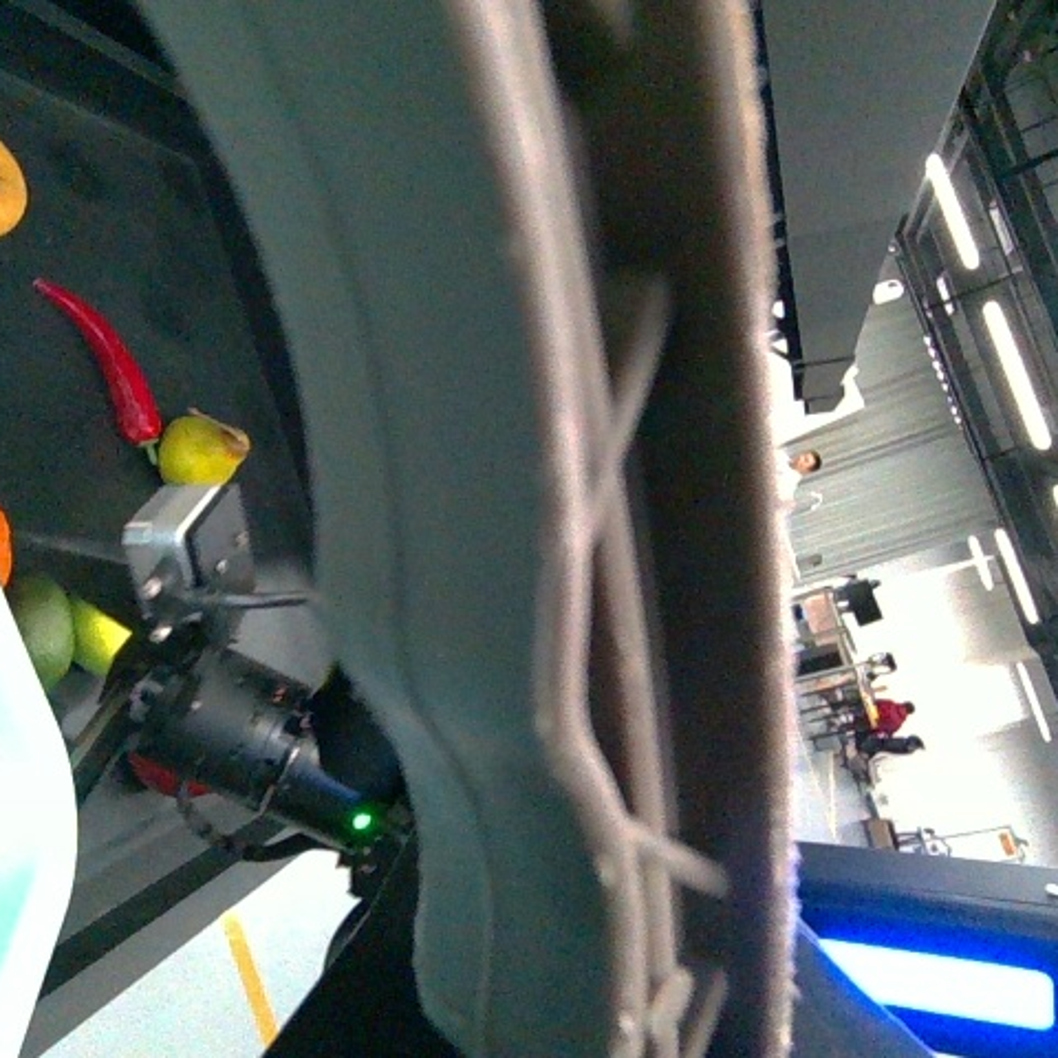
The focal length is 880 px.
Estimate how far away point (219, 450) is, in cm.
73.1
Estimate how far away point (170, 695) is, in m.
0.354
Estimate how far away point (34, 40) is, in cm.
71.2
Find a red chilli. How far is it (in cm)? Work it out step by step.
Location: (137, 413)
Opposite edges: (63, 288), (155, 442)
Size in the image = √((155 - 63)² + (442 - 288)²) = 179 px
Real size ≈ 13.8 cm
Depth = focal length · real size / size in the image = 880 · 13.8 / 179 = 67.8 cm
